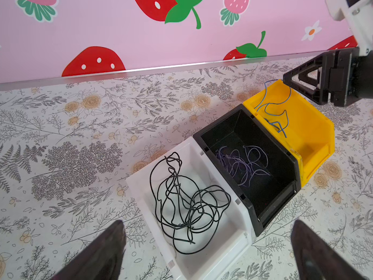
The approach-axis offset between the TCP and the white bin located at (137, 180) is 5.7 in.
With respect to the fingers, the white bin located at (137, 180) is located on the left.
